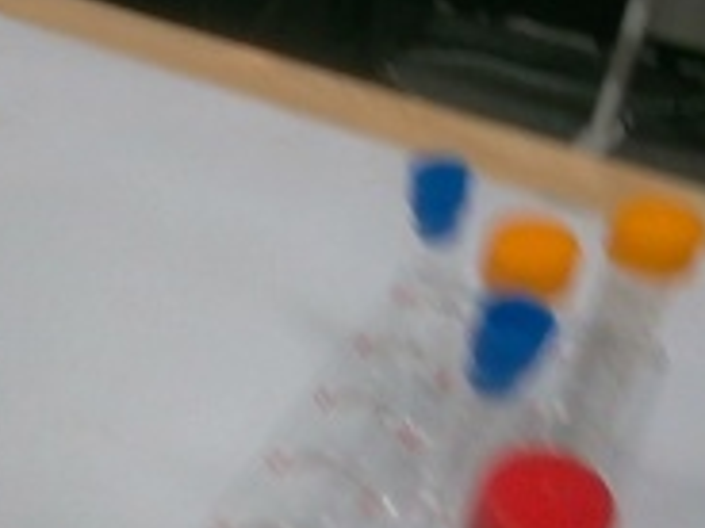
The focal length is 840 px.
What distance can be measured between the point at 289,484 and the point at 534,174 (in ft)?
1.121

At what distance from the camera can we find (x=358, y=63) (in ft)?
6.121

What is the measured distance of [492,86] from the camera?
2.030 meters

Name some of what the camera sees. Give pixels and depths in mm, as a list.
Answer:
- red-capped tube (542, 518): 124 mm

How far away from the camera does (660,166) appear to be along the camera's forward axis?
5.870ft

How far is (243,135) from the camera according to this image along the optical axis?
46.2 centimetres

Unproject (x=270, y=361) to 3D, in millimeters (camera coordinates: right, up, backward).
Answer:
(-33, -38, -323)

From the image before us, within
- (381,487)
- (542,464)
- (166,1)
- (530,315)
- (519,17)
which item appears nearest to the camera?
(542,464)

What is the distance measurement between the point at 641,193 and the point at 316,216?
0.199 m

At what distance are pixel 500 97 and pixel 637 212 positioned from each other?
1837 mm

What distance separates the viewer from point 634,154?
1.820 metres

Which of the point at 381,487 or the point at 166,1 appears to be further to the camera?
the point at 166,1

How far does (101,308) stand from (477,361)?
0.205m

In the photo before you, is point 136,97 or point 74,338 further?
point 136,97

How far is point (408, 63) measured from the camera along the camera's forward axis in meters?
2.078

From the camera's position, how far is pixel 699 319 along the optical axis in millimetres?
371

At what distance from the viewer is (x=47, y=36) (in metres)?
0.547

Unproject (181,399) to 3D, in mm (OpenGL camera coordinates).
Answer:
(-63, -50, -302)
